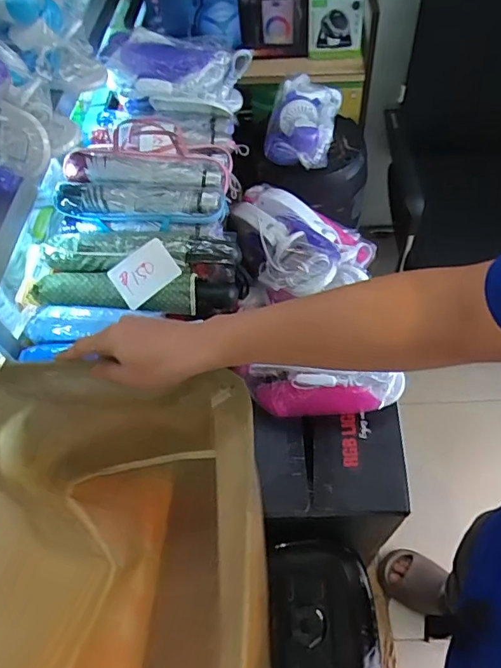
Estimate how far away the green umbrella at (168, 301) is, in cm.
70.5
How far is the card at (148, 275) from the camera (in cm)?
69.0
